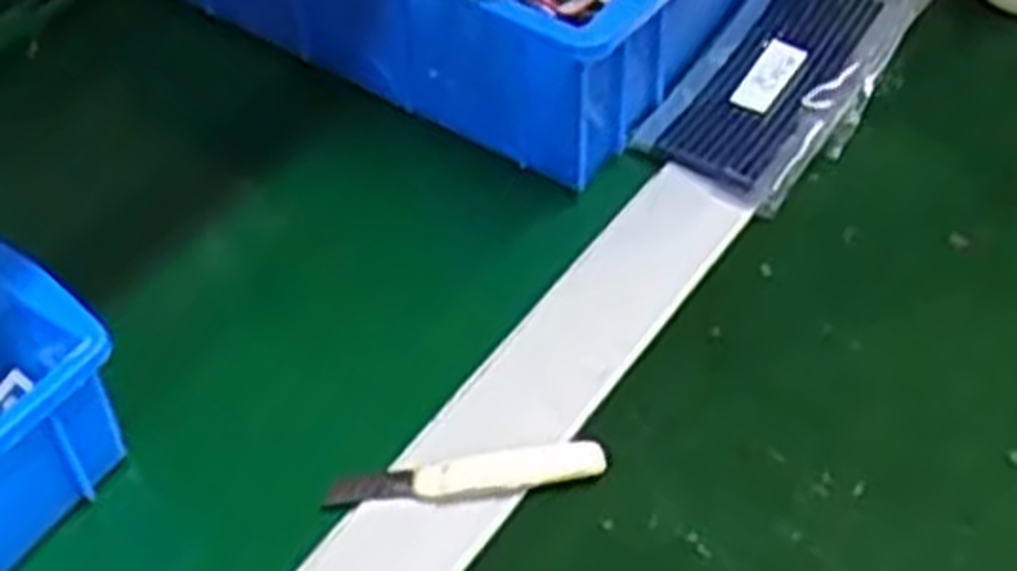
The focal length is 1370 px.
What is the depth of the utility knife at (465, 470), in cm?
43.4
